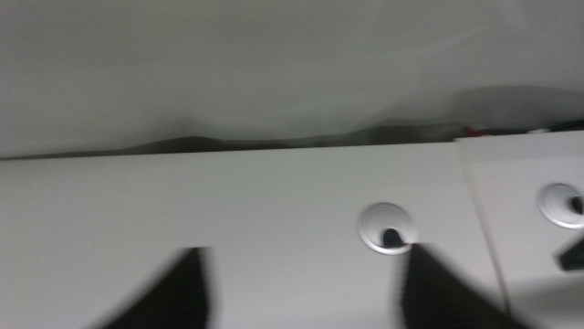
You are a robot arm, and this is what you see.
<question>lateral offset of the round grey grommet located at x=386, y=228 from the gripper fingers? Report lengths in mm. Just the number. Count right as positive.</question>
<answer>89</answer>
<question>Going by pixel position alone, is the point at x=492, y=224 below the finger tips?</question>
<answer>no</answer>
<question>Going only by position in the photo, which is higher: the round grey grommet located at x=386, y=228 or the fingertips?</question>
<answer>the round grey grommet located at x=386, y=228</answer>
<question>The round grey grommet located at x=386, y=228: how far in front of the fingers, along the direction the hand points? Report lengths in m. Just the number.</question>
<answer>0.268</answer>
